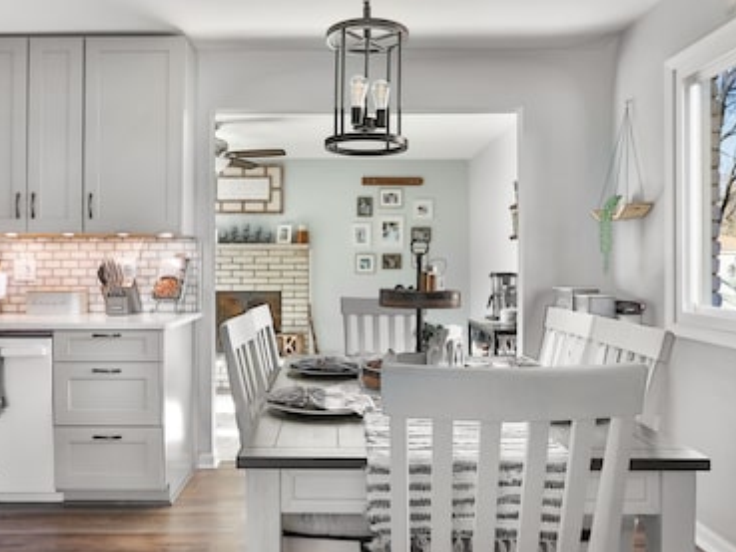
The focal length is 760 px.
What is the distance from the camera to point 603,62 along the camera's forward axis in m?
4.53

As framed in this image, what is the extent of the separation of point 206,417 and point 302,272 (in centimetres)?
447

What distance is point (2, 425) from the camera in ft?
12.2

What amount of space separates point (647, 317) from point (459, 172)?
5301mm

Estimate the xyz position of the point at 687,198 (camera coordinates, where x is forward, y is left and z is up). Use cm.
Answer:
(360, -147, 36)

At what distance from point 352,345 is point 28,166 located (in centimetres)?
209

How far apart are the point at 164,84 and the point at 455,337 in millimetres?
2548

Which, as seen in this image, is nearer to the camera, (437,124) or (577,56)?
(577,56)

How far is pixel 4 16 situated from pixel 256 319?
7.58ft

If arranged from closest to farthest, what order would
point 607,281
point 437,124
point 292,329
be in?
point 607,281
point 437,124
point 292,329

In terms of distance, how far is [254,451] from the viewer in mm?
1701

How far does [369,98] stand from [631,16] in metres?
2.16

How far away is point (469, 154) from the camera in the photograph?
8.62 metres

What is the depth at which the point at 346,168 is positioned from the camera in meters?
8.95

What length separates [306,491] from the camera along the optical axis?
1.68 meters

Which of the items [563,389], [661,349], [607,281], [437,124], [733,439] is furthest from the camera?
[437,124]

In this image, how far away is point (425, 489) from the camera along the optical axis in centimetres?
160

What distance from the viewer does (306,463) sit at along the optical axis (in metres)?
1.64

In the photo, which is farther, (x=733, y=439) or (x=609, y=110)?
(x=609, y=110)

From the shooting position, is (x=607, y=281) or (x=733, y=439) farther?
(x=607, y=281)

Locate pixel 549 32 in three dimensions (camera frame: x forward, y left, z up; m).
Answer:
(4.24, -1.00, 1.35)

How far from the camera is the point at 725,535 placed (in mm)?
3233

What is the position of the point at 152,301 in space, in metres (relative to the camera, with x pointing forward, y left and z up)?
(4.50, 1.30, -0.16)
